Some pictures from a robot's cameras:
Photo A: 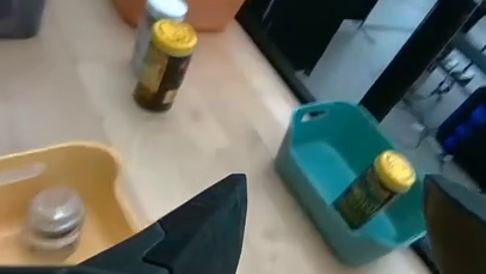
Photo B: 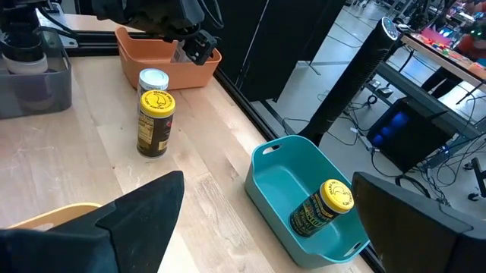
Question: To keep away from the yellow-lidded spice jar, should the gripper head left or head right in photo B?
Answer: right

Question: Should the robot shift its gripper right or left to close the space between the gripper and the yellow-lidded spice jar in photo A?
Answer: right

